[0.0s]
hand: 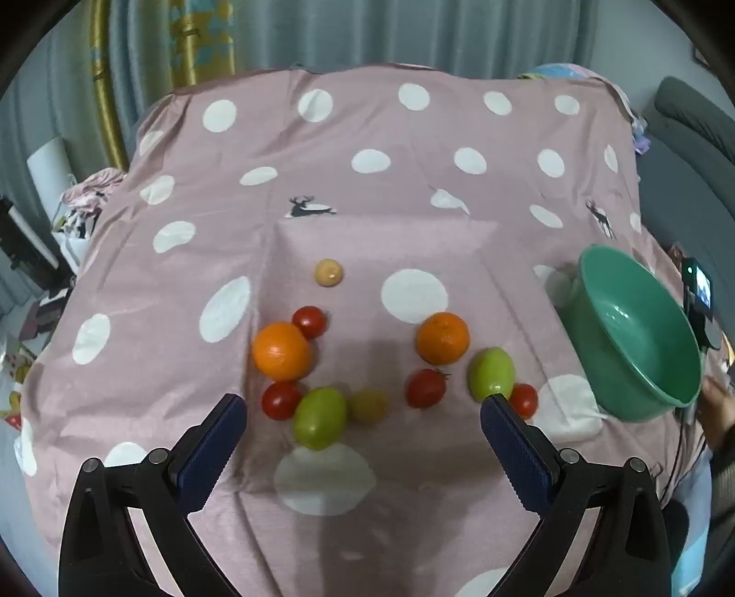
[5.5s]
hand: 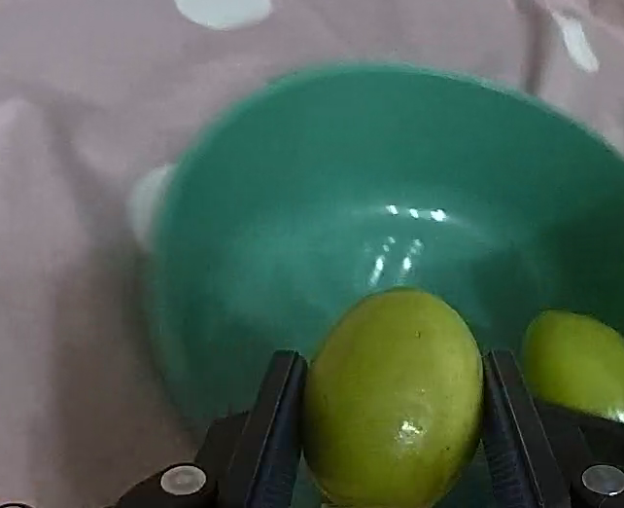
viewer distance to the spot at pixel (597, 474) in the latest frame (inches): 3.1
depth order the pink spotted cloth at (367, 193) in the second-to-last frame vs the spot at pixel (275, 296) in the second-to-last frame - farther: pink spotted cloth at (367, 193) in the second-to-last frame
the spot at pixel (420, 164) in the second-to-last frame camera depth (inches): 18.1
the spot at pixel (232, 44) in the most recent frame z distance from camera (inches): 14.0
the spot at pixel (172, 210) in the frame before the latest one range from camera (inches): 14.4
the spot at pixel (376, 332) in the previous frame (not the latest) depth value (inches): 10.0
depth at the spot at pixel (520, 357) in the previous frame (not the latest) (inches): 8.7
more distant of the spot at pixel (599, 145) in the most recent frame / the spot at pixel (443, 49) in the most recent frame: spot at pixel (443, 49) in the most recent frame
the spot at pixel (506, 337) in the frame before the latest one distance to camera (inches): 9.4
